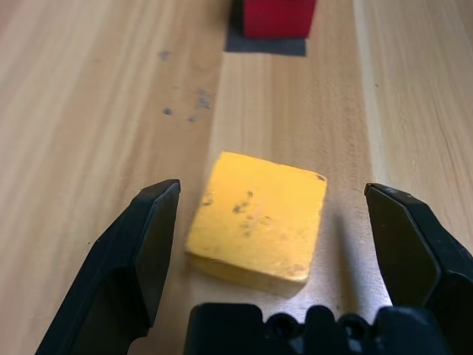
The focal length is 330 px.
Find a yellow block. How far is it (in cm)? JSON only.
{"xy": [257, 223], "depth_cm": 10.4}
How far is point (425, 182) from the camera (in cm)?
15.5
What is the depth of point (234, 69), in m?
0.190
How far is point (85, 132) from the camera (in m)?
0.168
